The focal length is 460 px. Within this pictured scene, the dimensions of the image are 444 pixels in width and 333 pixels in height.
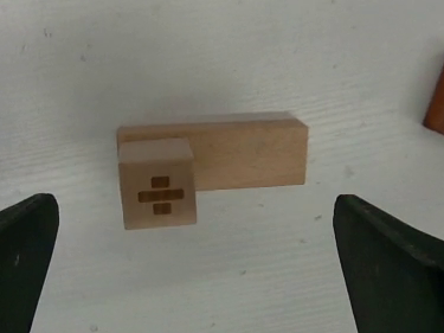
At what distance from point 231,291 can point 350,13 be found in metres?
0.159

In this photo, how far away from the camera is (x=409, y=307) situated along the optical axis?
96 mm

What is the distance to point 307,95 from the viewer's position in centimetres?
23.0

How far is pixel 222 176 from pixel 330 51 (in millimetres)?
81

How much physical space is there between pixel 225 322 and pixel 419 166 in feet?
0.456

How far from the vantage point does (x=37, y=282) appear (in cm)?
13.3

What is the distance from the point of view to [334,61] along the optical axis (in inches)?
8.92

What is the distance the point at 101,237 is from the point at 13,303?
119 mm

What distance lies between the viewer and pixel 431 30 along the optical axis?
0.755ft

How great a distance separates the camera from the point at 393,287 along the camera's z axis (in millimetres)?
103

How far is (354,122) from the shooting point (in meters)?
0.239

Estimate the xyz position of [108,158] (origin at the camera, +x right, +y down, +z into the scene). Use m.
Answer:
(-0.055, -0.004, 0.223)

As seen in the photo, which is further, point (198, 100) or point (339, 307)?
point (339, 307)

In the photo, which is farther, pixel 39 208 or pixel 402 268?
pixel 39 208

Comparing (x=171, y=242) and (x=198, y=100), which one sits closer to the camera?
(x=198, y=100)

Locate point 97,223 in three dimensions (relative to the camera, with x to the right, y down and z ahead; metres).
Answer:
(-0.063, 0.029, 0.233)

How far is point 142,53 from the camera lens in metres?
0.210
